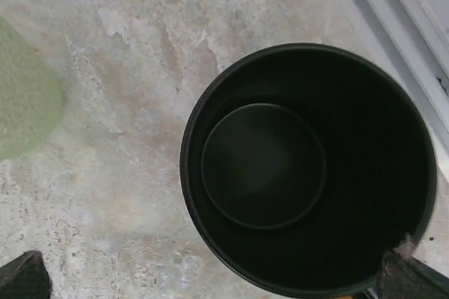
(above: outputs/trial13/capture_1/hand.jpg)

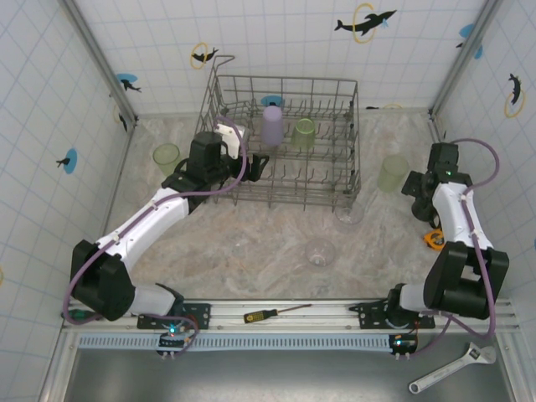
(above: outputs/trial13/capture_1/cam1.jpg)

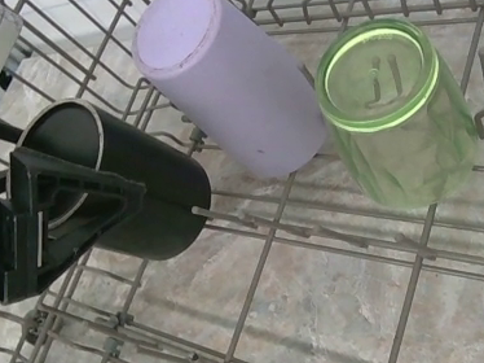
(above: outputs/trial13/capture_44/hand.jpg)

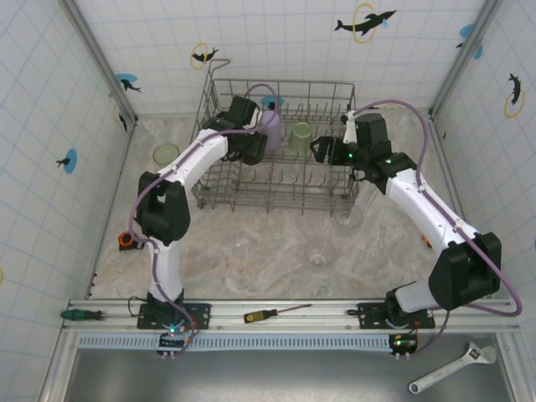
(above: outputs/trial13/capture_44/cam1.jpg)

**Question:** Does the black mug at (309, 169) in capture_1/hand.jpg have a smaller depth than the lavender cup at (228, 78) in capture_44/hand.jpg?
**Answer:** Yes.

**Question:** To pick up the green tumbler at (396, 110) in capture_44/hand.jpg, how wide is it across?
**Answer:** 6.9 cm.

